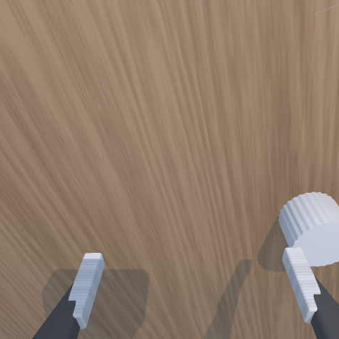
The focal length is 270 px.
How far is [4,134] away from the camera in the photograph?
5.66 inches

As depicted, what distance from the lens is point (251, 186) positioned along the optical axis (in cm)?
15.6

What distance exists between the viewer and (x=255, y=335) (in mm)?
250

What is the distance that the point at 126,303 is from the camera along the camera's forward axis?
226mm

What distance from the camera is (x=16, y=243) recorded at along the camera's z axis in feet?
0.618

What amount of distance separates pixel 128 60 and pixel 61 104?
39 millimetres

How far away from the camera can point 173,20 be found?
111 mm

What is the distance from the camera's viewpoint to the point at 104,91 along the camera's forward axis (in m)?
0.129

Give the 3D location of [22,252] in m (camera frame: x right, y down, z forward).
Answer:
(-0.100, 0.057, 0.193)

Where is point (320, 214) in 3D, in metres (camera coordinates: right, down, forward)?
(0.081, 0.025, 0.141)

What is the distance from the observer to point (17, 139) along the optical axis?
145 millimetres

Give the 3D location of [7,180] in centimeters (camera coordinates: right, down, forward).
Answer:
(-9.0, 0.6, 16.0)

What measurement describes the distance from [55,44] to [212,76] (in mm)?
69

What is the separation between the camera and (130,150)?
0.479ft

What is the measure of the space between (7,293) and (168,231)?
0.143 metres

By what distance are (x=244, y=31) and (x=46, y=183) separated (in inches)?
5.11
